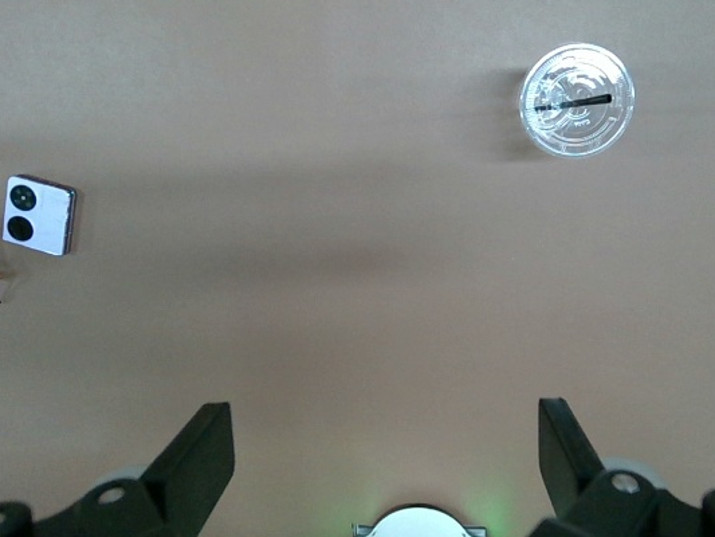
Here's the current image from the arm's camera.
**What's the grasp width for the phone at [39, 215] (centimeters)? Digits only.**
8.1

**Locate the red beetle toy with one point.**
red beetle toy not visible

